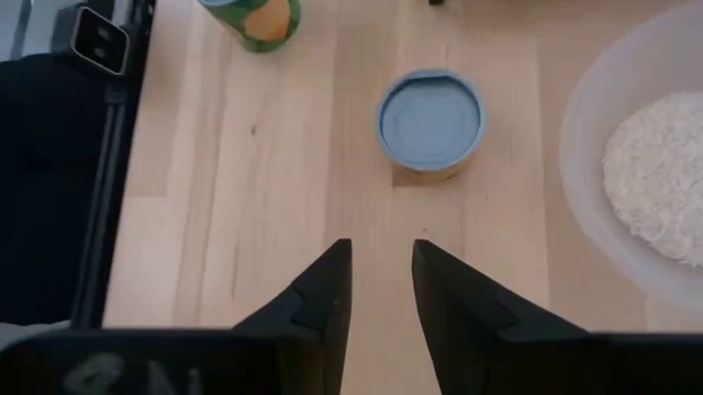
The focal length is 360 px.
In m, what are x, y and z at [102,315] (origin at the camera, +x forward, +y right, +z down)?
(0.294, -0.205, 0.098)

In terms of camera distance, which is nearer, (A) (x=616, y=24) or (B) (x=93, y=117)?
(A) (x=616, y=24)

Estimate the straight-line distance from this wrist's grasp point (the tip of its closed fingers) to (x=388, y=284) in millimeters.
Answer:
131

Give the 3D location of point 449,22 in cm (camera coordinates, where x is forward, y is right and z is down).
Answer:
(25.6, 7.1, -12.5)

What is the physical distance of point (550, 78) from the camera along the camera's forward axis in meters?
0.23

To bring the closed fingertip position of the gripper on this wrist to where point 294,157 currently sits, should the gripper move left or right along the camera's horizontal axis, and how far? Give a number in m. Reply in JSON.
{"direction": "left", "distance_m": 0.052}

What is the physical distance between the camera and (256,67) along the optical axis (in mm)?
293

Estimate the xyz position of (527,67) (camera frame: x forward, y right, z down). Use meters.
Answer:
(0.236, 0.117, -0.086)

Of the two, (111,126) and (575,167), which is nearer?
(575,167)

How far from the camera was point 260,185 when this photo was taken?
0.892 ft

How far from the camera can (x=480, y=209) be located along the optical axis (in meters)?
0.23

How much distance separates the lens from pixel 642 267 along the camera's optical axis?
160 millimetres

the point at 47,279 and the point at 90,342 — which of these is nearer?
the point at 90,342

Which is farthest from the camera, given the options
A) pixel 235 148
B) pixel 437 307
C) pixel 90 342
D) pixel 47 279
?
pixel 47 279

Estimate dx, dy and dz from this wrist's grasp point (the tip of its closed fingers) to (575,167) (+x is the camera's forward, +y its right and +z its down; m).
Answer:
(0.065, 0.099, -0.033)

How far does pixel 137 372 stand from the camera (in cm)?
3.6

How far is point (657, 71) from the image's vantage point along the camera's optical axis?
19.1 centimetres

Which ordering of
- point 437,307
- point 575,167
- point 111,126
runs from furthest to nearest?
point 111,126
point 575,167
point 437,307

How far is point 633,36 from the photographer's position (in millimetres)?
178

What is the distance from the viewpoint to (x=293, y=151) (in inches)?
10.63

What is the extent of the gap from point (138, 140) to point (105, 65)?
0.07 m

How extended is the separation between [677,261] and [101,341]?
0.25 metres

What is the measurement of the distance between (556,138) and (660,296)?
0.10m

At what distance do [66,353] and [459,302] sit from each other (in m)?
0.06

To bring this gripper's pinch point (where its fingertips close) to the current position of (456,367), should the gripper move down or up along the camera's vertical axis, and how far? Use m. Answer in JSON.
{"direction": "down", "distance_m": 0.017}

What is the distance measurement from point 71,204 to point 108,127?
0.20m

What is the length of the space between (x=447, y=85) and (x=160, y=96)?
248 mm
